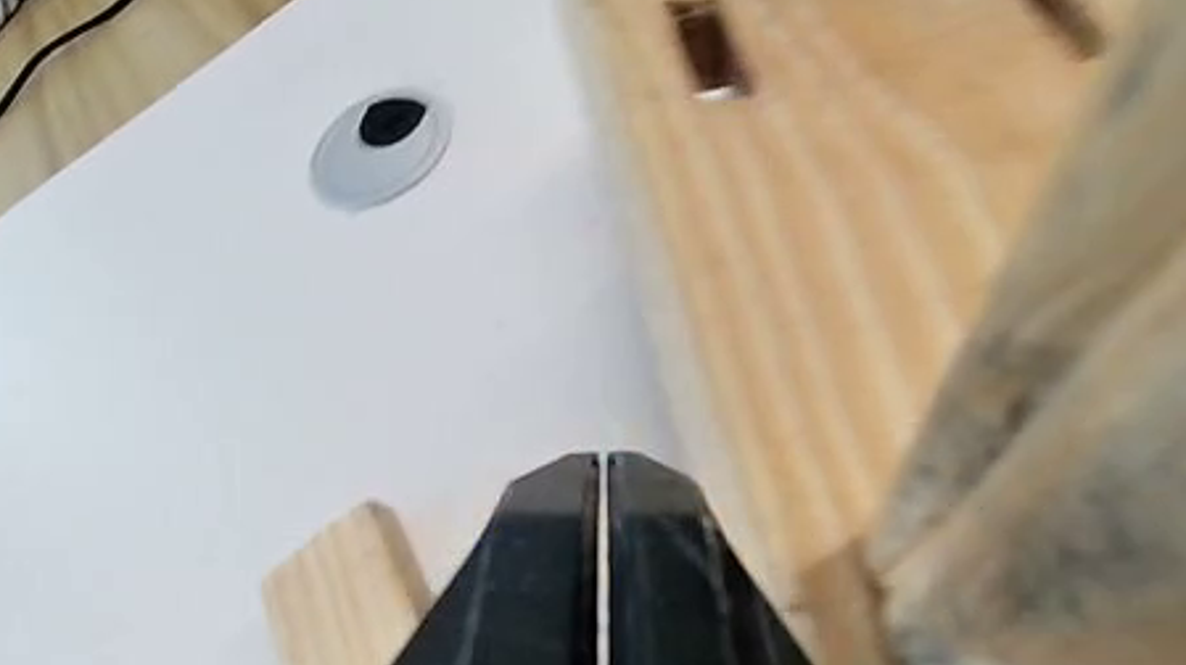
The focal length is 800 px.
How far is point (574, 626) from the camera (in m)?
0.07
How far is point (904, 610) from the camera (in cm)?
10.0
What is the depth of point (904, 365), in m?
0.13
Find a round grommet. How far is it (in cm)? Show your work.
Location: (379, 151)
Edge pixels: (326, 201), (428, 99)
Span in the image = √((428 - 326)² + (201 - 99)²) = 144 px
Physical span ≈ 5.5 cm
Depth = focal length × physical span / span in the image = 800 × 5.5 / 144 = 30.6 cm
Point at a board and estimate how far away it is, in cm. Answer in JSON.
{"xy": [836, 101], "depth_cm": 17.2}
